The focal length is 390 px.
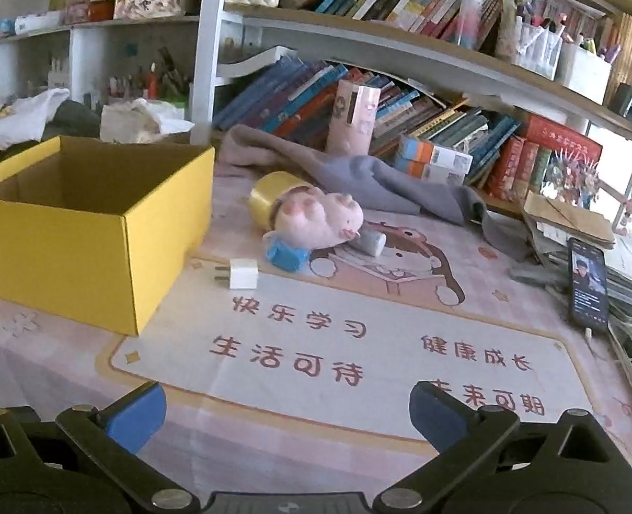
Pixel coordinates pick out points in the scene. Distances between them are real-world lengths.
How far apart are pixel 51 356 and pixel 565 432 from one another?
1.166 feet

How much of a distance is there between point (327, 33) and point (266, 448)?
2.631ft

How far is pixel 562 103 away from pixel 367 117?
45.8cm

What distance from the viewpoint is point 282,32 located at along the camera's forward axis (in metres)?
0.894

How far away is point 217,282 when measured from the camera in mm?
415

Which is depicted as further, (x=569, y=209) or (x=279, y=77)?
(x=279, y=77)

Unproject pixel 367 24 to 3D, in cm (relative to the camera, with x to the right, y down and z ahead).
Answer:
(10.8, -46.0, 67.0)

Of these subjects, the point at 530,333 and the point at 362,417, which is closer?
the point at 362,417

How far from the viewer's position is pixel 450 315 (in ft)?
1.463

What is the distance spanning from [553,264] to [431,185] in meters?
0.272

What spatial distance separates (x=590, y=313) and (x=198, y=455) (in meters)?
0.548

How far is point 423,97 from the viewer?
75.6 cm

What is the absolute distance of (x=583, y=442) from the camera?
6.5 cm

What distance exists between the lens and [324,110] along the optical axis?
79.0 cm

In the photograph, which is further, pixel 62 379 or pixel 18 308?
pixel 18 308

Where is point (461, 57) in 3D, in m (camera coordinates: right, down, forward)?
(0.289, -0.395, 0.658)

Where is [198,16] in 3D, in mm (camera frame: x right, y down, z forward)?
(-241, -530, 705)

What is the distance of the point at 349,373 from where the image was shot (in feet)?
1.103

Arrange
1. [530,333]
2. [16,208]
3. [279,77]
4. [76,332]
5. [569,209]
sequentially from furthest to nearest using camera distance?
[279,77] > [569,209] > [530,333] > [76,332] > [16,208]

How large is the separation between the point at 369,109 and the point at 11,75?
1.157 metres

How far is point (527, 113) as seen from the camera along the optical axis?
0.760 m

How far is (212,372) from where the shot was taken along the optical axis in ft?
1.003

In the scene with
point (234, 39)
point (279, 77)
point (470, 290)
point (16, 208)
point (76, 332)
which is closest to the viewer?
point (16, 208)
